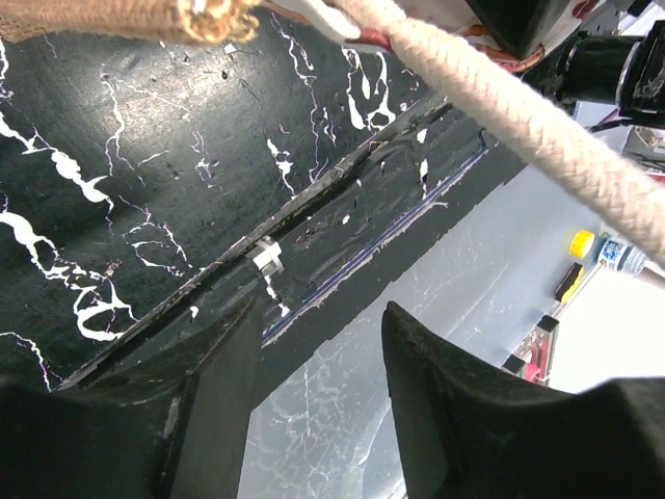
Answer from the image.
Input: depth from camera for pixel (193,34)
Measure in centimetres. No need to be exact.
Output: 5
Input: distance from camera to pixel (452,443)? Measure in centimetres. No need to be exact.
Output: 6
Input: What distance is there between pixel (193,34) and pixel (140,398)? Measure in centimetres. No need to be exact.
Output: 5
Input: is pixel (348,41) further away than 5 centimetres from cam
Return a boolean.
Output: true
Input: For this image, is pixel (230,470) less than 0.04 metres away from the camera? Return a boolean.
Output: false
